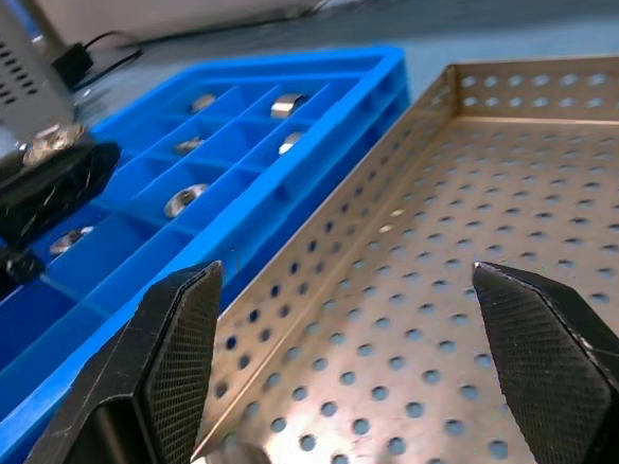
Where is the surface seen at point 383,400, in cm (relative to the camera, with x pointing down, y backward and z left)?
(6.5, -16.0, -2.8)

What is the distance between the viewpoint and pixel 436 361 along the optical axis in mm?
166

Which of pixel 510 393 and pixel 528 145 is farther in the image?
pixel 528 145

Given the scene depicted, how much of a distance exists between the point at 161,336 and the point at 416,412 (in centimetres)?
11.9

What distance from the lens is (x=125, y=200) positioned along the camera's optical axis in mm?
299

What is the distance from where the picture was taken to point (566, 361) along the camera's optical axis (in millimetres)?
69

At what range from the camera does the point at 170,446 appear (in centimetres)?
6.4

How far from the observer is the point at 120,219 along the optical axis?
9.98 inches

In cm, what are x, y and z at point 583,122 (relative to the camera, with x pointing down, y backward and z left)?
(-6.6, -25.6, -16.5)

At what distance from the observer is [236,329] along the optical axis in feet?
0.551

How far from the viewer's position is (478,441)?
5.54 inches

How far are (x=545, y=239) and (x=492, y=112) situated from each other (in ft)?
0.402

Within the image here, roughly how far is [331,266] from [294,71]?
0.187 m

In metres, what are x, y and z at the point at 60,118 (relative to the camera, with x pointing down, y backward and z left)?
(-0.159, -0.576, 0.348)

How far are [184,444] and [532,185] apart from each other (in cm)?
22.0

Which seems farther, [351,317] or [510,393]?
[351,317]

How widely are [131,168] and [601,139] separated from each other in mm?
304

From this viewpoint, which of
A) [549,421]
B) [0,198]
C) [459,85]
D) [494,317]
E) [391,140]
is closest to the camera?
[549,421]

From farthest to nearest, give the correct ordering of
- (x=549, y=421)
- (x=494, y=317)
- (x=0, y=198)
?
(x=0, y=198)
(x=494, y=317)
(x=549, y=421)

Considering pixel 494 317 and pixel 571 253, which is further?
pixel 571 253

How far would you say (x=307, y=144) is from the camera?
21.2 centimetres

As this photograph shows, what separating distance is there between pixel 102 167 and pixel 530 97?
0.259 meters

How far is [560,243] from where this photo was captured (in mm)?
194
